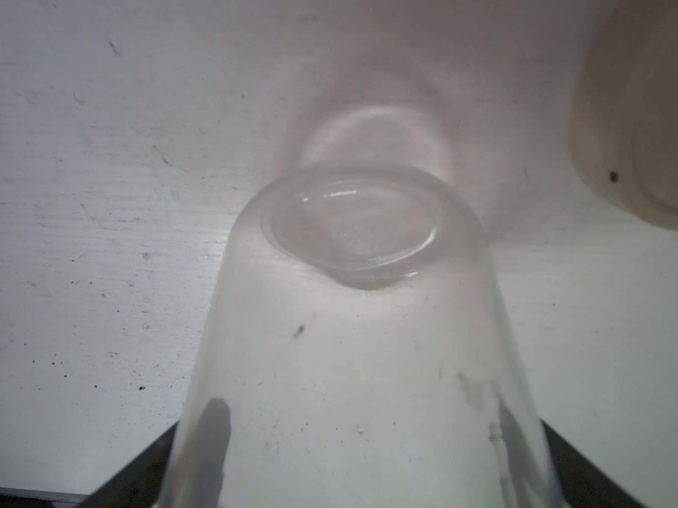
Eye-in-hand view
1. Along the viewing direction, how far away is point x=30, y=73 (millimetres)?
104
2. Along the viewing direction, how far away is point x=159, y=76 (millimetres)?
99
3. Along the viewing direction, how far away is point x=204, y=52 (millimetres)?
94
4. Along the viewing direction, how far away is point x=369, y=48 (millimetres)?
88
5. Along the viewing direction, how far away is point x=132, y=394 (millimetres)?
207
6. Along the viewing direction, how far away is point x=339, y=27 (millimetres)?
86
